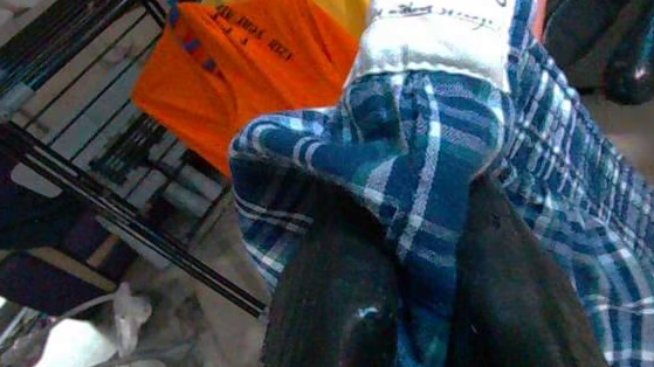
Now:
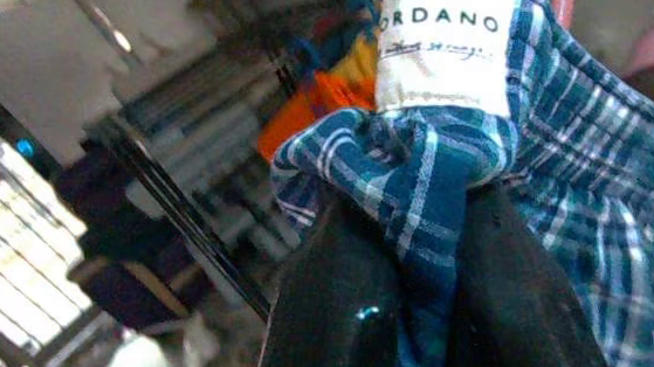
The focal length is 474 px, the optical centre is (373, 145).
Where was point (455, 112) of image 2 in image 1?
moved
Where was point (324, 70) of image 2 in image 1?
[193, 0]
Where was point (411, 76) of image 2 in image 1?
moved
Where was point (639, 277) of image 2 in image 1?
moved
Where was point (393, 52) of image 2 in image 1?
moved
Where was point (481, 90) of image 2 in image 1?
moved
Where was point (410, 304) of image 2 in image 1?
on the gripper
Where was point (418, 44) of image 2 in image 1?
moved
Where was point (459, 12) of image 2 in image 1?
moved
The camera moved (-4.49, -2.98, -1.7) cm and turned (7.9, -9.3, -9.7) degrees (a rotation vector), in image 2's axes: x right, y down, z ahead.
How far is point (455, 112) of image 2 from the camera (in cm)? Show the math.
In image 1: it moved, so can't triangulate
Depth ≈ 7.3 cm
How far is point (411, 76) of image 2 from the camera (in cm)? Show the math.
In image 1: it moved, so can't triangulate
Depth ≈ 7.6 cm
